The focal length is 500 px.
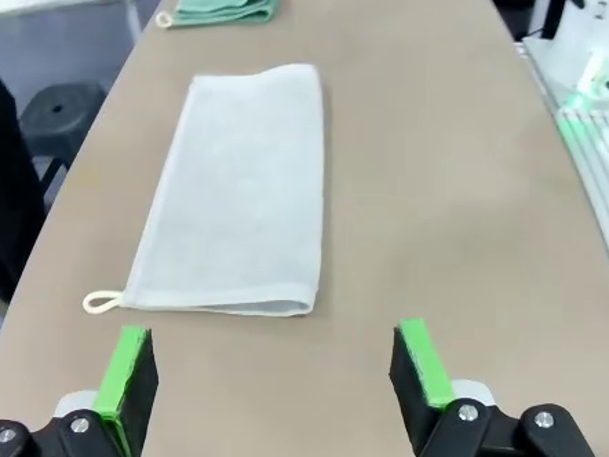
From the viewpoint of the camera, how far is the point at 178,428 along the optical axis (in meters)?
0.363

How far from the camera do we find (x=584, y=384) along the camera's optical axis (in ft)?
1.215

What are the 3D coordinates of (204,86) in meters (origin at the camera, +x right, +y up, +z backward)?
(-0.133, 0.190, -0.640)

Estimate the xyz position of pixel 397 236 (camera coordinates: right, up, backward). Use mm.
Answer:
(90, -8, -477)

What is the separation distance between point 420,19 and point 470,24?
3.27 inches

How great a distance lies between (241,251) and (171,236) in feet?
0.245

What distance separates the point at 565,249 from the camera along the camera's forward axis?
459 mm

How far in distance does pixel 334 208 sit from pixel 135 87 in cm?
35.1

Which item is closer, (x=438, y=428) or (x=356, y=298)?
(x=438, y=428)

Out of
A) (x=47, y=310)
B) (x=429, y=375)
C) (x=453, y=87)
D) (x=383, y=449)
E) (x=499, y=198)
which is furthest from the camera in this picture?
(x=453, y=87)

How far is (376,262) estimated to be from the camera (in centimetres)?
46.0

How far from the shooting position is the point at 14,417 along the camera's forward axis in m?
0.361

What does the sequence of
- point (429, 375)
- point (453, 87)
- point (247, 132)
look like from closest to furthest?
point (429, 375), point (247, 132), point (453, 87)

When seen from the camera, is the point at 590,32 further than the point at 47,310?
Yes

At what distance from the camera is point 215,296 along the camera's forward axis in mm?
438

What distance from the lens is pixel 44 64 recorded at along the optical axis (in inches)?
92.72

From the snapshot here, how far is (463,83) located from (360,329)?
391mm

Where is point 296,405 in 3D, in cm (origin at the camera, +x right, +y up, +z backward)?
(-0.5, -13.9, -37.6)

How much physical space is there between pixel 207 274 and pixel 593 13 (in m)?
0.773

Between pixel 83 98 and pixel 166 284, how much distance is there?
1.212 meters

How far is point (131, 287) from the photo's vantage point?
1.462ft

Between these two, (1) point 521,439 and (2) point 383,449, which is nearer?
(1) point 521,439

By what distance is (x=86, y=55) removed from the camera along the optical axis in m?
2.363
